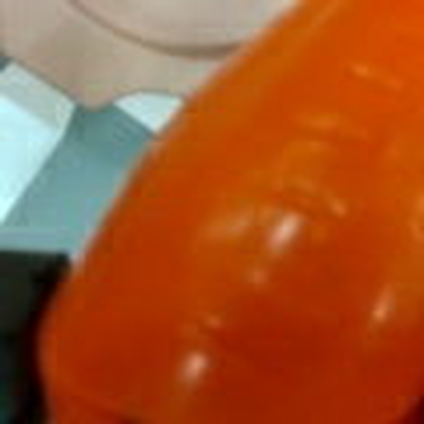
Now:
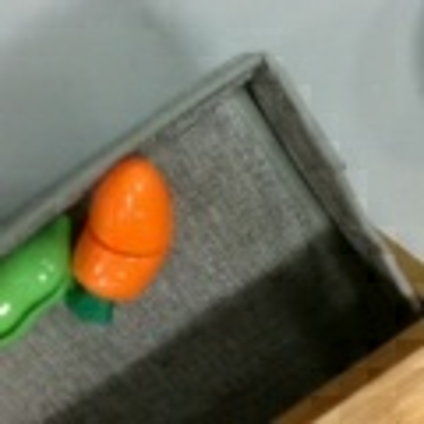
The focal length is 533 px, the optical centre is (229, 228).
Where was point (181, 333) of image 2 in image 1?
out of view
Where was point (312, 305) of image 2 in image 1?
out of view
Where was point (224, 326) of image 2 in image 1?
out of view
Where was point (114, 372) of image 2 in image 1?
out of view
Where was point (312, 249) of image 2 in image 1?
out of view
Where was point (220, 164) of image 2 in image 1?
out of view
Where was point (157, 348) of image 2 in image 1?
out of view
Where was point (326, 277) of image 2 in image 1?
out of view
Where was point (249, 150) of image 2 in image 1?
out of view
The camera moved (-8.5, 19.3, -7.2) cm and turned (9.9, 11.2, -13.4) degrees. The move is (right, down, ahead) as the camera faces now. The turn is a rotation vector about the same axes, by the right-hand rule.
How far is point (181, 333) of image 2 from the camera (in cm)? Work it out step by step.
Match in image 1: out of view, so can't triangulate
Depth by eye ≈ 25.5 cm
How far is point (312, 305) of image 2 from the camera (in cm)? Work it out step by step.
Match in image 1: out of view, so can't triangulate
Depth by eye ≈ 25.8 cm
